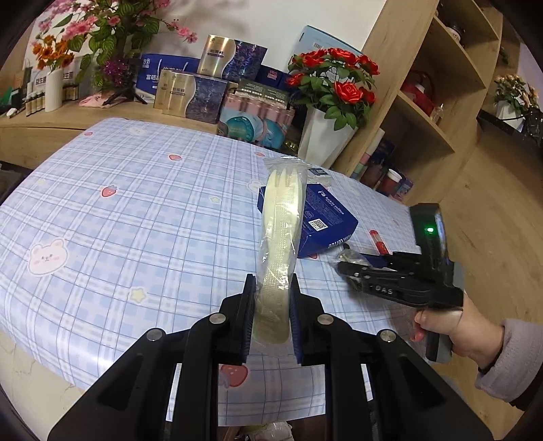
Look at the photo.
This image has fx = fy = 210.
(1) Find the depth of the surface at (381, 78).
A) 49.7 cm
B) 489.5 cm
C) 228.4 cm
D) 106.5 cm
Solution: A)
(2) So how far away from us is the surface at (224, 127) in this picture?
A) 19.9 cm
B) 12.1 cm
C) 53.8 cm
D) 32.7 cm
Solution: C)
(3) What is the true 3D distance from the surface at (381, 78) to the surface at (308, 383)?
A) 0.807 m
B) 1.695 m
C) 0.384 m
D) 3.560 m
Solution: A)
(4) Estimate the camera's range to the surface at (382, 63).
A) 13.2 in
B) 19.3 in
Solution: B)
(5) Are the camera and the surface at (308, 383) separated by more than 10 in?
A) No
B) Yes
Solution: A)
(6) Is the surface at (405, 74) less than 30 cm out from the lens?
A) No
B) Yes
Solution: A)
